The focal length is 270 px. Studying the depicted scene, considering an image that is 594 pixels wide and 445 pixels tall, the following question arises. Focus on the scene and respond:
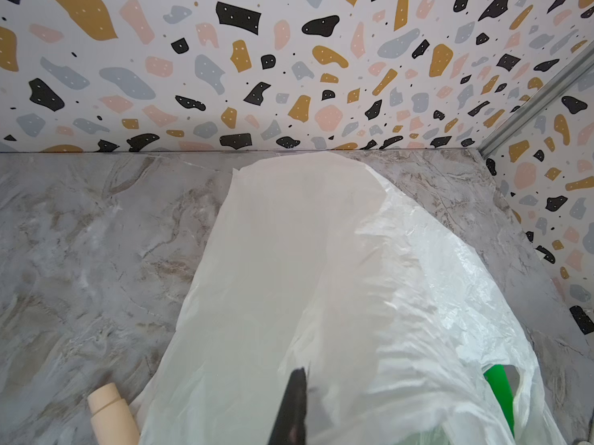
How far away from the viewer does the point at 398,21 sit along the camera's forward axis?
0.38 metres

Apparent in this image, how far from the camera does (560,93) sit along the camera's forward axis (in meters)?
0.55

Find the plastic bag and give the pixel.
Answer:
(325, 272)

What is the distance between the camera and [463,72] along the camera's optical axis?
1.586 feet

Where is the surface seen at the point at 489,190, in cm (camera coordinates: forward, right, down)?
(62.8, 46.5, -7.1)

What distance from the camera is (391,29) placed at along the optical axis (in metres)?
0.39

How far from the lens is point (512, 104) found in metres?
0.59

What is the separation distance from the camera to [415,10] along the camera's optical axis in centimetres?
37.1

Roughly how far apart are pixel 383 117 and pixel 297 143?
0.589ft

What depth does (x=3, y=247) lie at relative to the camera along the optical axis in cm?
33.7

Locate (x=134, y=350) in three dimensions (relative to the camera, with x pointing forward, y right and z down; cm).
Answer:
(32.4, -19.1, 14.2)

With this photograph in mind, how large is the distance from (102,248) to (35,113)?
7.00 inches

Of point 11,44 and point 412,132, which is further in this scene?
point 412,132

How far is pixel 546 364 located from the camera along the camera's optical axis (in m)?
0.46

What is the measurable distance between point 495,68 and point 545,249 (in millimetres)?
422

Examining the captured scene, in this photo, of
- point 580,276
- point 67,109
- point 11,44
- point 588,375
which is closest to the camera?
point 11,44

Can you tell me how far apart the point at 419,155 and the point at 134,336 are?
2.039 ft

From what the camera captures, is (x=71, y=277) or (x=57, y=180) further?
(x=57, y=180)
